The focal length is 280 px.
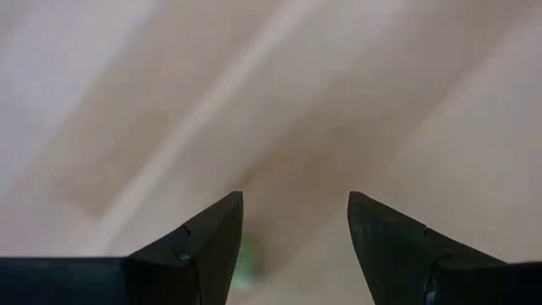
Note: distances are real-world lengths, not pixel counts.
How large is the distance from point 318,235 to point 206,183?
2.67 inches

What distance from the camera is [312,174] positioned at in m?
0.147

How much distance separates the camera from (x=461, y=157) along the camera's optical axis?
145 mm

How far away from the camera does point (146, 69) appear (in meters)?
0.139

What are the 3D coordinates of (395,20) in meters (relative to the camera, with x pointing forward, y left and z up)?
(0.135, -0.060, 0.067)

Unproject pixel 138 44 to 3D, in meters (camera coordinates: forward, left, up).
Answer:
(0.137, 0.068, 0.056)

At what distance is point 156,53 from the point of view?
0.138 m

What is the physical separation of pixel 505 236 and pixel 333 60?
0.137 metres

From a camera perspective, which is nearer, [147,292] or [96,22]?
[147,292]

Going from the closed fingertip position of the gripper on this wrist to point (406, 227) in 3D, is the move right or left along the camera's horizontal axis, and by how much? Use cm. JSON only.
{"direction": "right", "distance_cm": 2.7}

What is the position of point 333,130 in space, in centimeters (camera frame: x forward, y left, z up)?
(14.3, -3.1, 1.3)

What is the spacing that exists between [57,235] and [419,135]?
207 mm

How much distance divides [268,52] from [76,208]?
13.5 cm

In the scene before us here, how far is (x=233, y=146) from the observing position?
0.145 m

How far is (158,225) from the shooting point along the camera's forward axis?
15.2cm

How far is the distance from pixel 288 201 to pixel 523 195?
0.129m

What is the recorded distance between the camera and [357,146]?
14.5 centimetres

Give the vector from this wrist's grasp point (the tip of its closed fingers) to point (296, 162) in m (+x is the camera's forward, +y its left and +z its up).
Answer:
(0.036, -0.002, 0.015)

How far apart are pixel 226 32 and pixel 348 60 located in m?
0.063

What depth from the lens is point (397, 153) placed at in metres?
0.145

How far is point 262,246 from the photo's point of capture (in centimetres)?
15.3

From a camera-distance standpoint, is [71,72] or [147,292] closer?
[147,292]

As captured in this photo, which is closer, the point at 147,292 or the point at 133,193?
the point at 147,292

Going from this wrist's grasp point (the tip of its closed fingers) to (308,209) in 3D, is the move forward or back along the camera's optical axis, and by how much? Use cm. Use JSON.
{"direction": "forward", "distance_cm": 4.0}

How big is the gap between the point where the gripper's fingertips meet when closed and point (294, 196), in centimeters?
4.0
